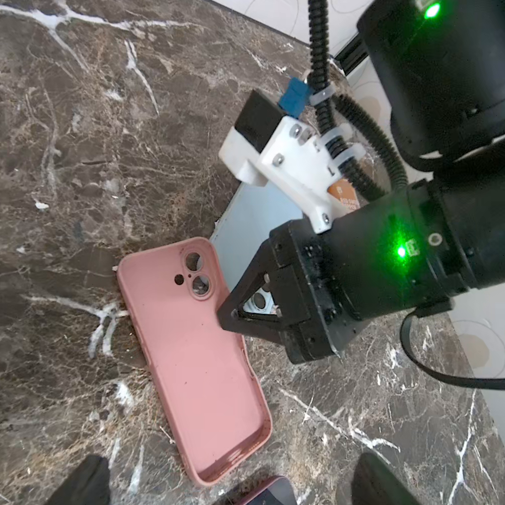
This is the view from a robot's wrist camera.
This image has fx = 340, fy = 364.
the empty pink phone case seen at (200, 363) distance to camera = 0.242 m.
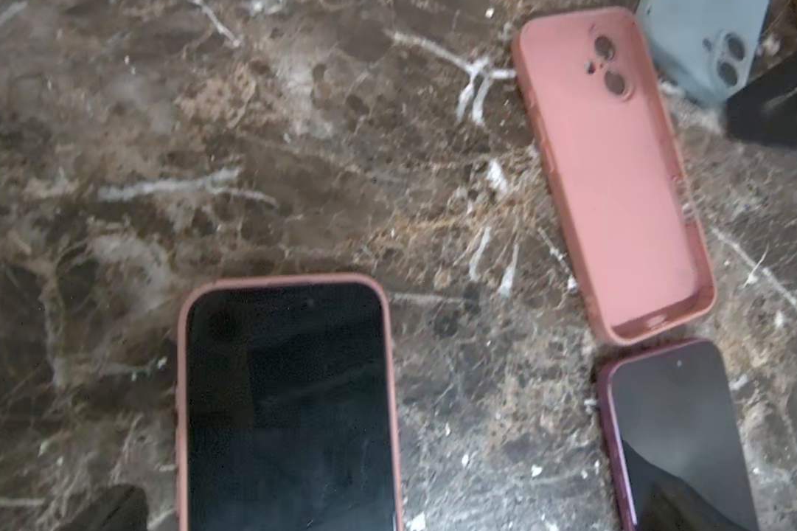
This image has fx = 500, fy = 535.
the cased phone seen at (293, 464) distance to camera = 0.170 m.
